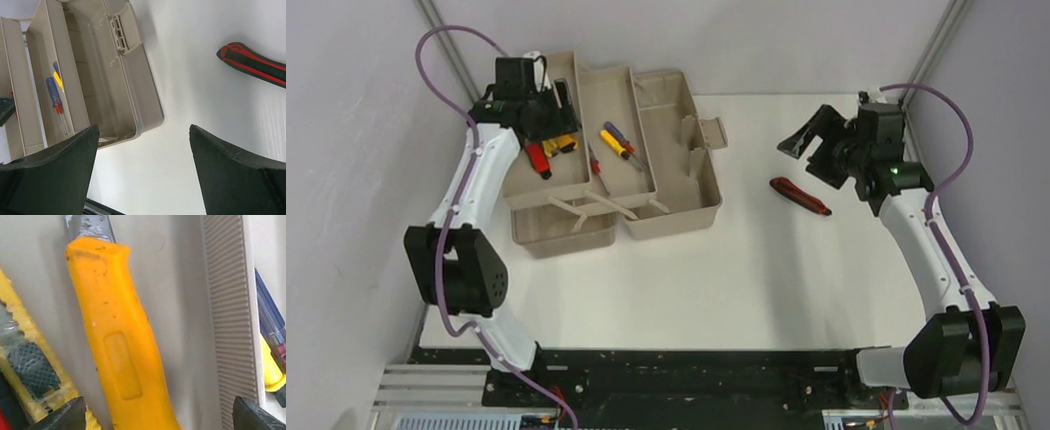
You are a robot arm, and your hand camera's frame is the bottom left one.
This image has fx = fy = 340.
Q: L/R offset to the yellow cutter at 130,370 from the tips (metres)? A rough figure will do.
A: 0.01 metres to the left.
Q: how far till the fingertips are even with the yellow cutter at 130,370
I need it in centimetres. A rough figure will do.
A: 1 centimetre.
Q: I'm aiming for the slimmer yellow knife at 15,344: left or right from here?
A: Left.
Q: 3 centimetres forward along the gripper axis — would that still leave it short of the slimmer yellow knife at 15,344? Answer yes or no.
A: No.
